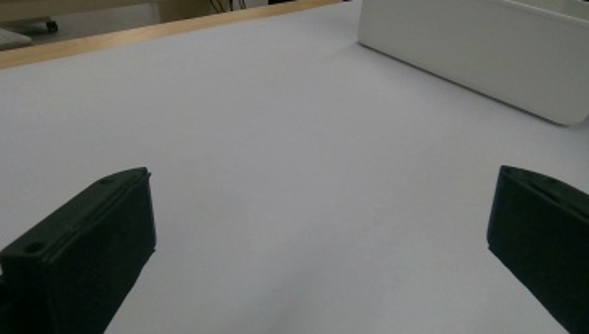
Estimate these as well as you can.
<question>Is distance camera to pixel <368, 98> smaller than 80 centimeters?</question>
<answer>Yes</answer>
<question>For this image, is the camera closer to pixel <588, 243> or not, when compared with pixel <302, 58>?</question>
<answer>Yes</answer>
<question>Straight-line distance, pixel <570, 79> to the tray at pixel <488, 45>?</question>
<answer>It's about 7.7 centimeters.</answer>
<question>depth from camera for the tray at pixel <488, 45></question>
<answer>35.1 centimeters or so.</answer>
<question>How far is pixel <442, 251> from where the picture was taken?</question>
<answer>Close to 20.9 centimeters.</answer>
